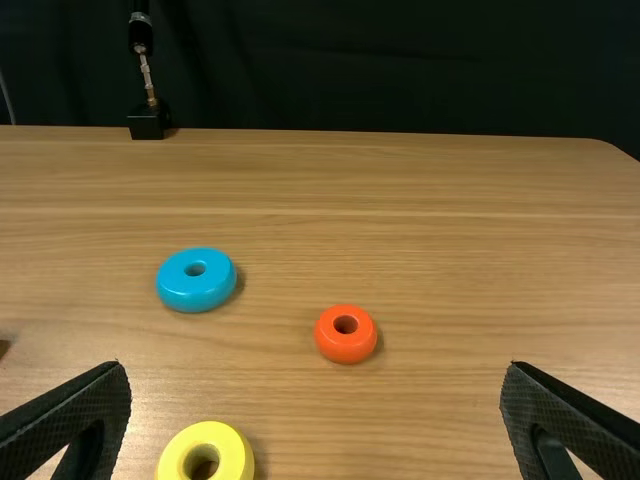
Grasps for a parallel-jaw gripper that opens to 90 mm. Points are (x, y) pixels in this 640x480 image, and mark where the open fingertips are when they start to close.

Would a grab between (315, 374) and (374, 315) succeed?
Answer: Yes

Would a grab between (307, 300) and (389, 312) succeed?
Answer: No

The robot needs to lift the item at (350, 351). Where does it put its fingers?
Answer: [[299, 335], [389, 347]]

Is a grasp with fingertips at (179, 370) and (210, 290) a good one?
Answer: No

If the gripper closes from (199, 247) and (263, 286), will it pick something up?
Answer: No

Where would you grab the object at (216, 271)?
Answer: [[144, 297], [249, 274]]

